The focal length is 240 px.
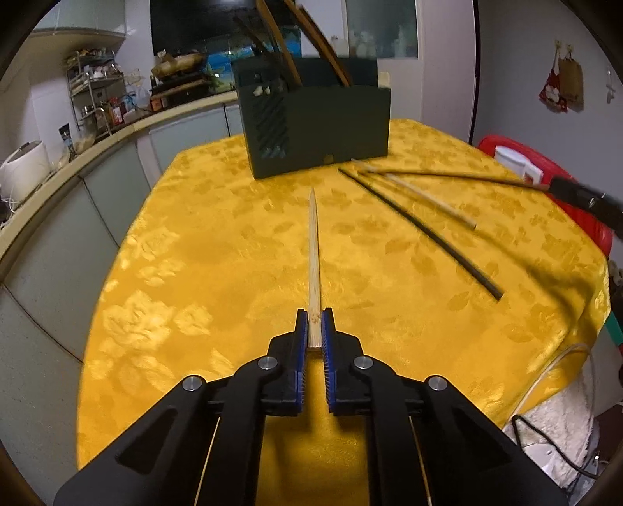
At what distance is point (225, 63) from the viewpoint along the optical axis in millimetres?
1030

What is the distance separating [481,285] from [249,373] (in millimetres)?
175

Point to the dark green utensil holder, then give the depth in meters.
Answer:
[323, 129], 0.281 meters

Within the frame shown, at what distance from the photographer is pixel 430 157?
0.346 meters

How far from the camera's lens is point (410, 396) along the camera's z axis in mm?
66

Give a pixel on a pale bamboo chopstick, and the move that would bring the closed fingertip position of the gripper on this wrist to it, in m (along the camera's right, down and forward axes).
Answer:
[314, 253], offset (0.003, -0.039, 0.056)

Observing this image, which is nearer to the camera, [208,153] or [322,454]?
[322,454]

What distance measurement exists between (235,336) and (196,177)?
30.5cm

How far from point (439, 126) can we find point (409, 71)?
27.0cm

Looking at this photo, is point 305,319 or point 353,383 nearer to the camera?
point 353,383

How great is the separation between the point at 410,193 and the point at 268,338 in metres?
0.222

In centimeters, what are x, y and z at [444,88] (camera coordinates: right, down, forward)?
(53.6, -68.6, 67.3)

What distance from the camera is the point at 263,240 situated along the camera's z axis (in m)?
0.209

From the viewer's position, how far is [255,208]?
25.0 centimetres

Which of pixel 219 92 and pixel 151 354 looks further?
pixel 219 92

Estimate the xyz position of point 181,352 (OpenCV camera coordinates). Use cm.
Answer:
(-8.4, 6.1, 13.2)

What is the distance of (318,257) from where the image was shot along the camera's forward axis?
18.8 centimetres

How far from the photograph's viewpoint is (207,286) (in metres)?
0.173

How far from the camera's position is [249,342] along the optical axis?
0.138 meters
